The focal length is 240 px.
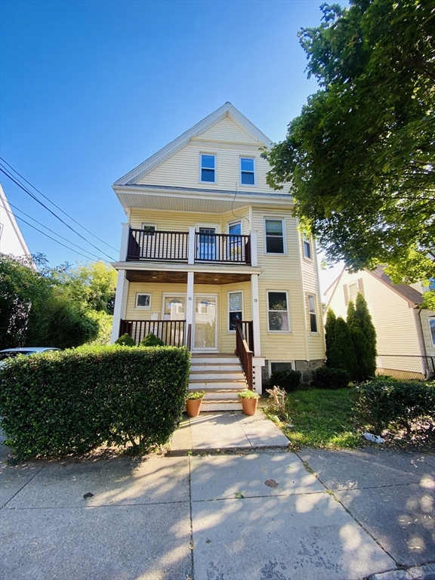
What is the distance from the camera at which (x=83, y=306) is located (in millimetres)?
14758

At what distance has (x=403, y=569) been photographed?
6.62 ft

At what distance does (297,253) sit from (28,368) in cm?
924

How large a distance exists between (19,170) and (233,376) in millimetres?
11824

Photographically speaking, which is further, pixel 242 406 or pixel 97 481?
pixel 242 406

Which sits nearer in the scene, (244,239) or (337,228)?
(337,228)

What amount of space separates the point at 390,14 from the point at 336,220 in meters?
3.98

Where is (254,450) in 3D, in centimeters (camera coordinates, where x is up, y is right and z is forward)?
(-280, 64, 414)

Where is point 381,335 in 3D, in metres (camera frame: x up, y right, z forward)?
(-2.85, 10.23, 14.77)

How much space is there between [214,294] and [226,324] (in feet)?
4.40

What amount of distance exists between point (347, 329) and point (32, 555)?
36.3ft

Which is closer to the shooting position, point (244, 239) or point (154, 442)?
point (154, 442)

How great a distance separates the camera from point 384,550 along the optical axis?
221cm

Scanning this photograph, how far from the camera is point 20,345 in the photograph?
9.27 meters

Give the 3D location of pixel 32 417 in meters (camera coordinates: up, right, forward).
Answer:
(-1.86, -2.71, 3.47)

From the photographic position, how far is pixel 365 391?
482 centimetres

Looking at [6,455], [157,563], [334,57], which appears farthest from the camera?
[334,57]

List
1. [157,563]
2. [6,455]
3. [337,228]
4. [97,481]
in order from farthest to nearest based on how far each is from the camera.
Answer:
1. [337,228]
2. [6,455]
3. [97,481]
4. [157,563]

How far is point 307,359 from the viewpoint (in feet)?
30.3

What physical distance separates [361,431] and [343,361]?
5.54 meters

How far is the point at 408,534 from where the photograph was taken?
7.84 feet

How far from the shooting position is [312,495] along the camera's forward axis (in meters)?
2.97

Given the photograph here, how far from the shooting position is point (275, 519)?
101 inches
